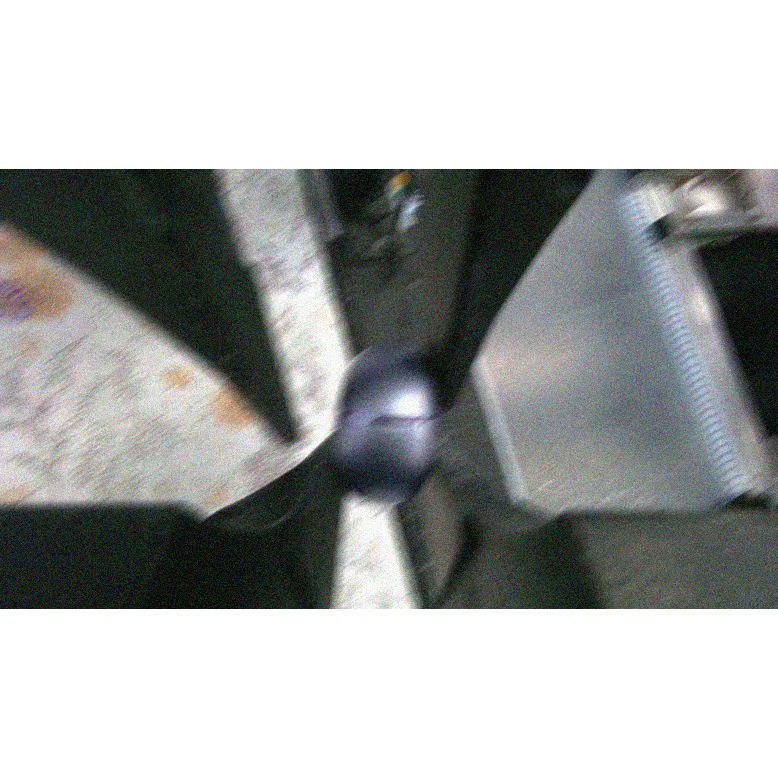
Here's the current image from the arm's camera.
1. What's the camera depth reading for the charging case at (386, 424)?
approximately 10.1 cm
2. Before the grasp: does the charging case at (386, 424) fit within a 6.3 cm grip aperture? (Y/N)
Y
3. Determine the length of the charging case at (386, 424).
approximately 4.6 cm
